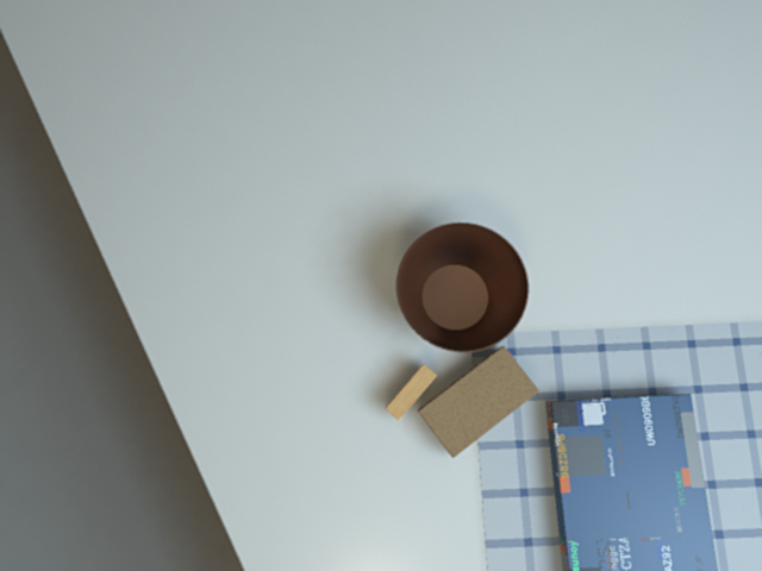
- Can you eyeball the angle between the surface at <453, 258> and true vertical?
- 37°
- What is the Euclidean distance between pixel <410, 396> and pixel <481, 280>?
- 155 millimeters
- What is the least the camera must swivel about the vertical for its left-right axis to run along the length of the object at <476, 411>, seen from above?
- 37°
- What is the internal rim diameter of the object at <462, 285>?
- 132 millimeters
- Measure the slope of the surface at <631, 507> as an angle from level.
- 0°
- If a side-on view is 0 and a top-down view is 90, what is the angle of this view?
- 79°
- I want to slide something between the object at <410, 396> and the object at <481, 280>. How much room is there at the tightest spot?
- 26 millimeters
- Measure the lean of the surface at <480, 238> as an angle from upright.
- 18°
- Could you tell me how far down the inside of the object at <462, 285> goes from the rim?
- 66 millimeters
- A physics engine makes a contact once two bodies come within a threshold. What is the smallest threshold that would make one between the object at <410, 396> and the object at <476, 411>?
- 9 millimeters
